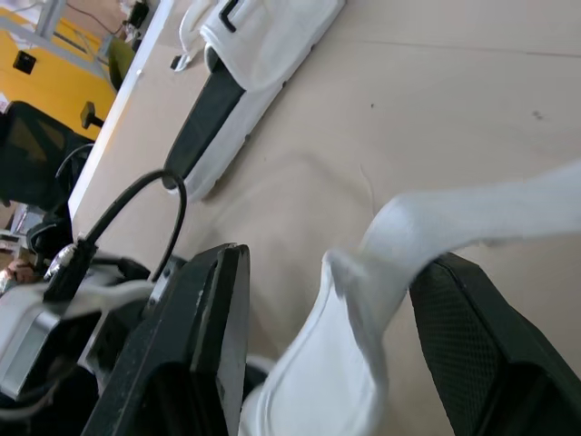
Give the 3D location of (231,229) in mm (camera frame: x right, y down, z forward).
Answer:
(-45, 7, 269)

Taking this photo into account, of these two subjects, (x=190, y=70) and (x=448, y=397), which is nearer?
(x=448, y=397)

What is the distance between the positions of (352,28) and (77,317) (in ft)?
0.806

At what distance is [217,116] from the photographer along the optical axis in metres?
0.273

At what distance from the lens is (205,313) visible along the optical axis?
0.207 ft

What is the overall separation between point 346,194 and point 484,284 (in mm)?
128

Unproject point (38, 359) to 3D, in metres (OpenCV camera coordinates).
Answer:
(-0.112, 0.062, 0.157)

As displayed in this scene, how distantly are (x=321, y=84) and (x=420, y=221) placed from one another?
191mm

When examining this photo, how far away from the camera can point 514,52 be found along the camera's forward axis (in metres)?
0.155

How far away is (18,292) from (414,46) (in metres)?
0.238

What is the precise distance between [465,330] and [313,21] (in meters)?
0.233

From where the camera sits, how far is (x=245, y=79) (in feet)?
0.827

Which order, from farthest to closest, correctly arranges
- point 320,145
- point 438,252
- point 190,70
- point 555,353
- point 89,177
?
point 89,177 > point 190,70 > point 320,145 > point 438,252 > point 555,353

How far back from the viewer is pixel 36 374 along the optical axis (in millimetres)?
160

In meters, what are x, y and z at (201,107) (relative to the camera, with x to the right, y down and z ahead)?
(-0.077, -0.096, 0.303)

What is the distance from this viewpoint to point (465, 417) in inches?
2.69

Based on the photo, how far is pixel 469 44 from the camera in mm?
173

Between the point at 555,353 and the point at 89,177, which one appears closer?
the point at 555,353

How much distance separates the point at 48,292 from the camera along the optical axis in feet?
0.535

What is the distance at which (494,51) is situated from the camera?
161 millimetres

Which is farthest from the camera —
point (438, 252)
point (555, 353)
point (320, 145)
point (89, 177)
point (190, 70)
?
point (89, 177)

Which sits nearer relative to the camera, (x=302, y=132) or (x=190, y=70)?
(x=302, y=132)

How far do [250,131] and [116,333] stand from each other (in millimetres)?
167
